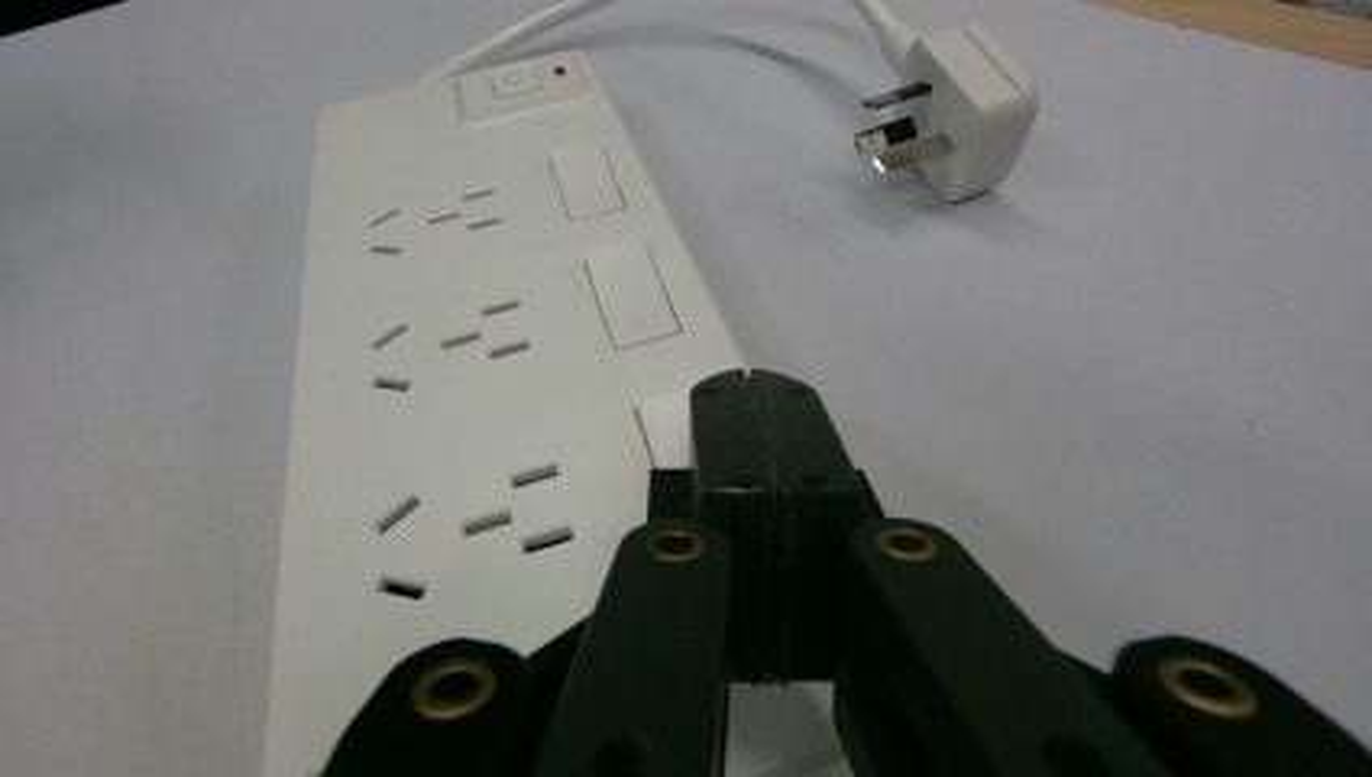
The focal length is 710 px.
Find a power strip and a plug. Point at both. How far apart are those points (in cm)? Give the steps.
Power strip: at (512, 331), depth: about 14.1 cm
Plug: at (965, 101), depth: about 17.1 cm
Difference in the image plane: about 11.8 cm
Depth difference = 17.1 - 14.1 = 3.0 cm
Total distance = sqrt(difference in the image plane^2 + depth difference^2) = sqrt(11.8^2 + 3.0^2) = 12.2 cm
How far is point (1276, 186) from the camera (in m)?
0.189
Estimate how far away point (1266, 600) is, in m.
0.118
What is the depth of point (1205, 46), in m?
0.239
